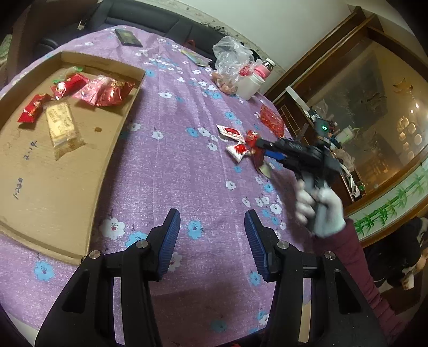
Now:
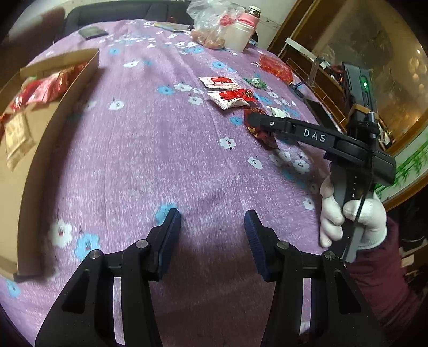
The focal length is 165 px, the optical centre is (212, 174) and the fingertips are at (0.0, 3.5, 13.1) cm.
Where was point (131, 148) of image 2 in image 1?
[171, 176]
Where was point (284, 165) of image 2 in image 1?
[264, 206]
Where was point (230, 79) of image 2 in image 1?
[238, 131]
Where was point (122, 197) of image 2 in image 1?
[165, 210]
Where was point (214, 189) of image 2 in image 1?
[222, 215]
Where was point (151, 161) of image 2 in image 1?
[184, 189]
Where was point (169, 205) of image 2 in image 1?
[196, 221]
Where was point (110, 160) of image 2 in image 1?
[156, 181]
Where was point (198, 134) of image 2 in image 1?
[213, 175]
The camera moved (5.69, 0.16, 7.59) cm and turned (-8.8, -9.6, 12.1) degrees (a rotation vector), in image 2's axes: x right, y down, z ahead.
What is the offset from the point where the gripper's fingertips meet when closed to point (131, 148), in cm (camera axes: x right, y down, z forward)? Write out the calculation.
In image 1: (171, 176)
Lens distortion: too large to triangulate
Depth by eye ≈ 14.3 cm
Right of the camera ≈ -7.7 cm
Down from the camera ≈ -2.4 cm
From the fingertips = (right, down, depth) − fingertips = (-7.7, -2.4, 14.3) − (0.0, 3.5, 13.1) = (-7.7, -5.9, 1.2) cm
If I closed now, would that point be between the fingertips? no
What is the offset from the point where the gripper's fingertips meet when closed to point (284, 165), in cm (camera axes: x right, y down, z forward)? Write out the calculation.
In image 1: (264, 206)
Lens distortion: too large to triangulate
Depth by eye ≈ 20.4 cm
Right of the camera ≈ 9.7 cm
Down from the camera ≈ -1.2 cm
From the fingertips = (right, down, depth) − fingertips = (9.7, -1.2, 20.4) − (0.0, 3.5, 13.1) = (9.7, -4.7, 7.3) cm
If I closed now, would that point be between the fingertips? no
